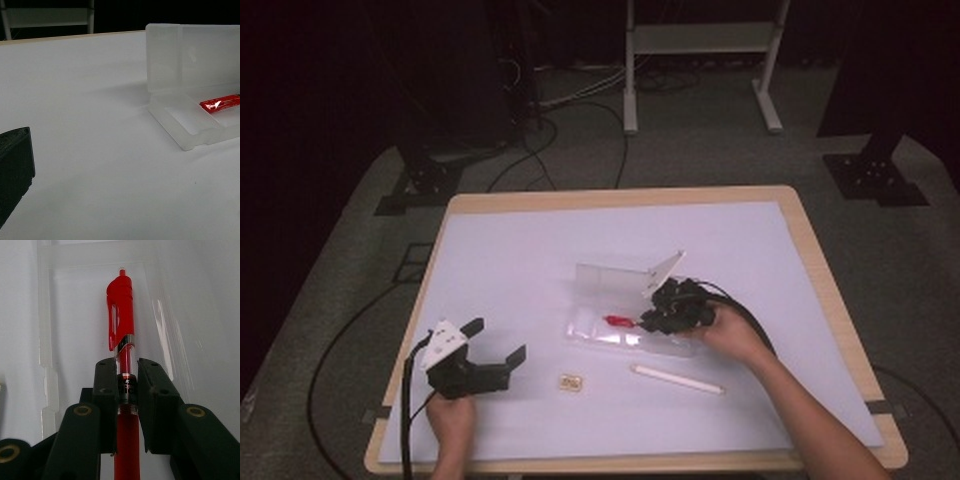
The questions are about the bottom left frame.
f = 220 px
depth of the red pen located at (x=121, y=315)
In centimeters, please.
Approx. 10.6 cm.
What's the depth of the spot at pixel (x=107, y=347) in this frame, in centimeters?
Approx. 13.4 cm.
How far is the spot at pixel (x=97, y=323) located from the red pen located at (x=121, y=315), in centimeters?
Approx. 3.5 cm.
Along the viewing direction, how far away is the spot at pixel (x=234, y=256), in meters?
Approx. 0.162 m.
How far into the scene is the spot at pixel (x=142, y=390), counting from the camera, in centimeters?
Approx. 8.6 cm.
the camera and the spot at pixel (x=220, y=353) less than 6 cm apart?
No.
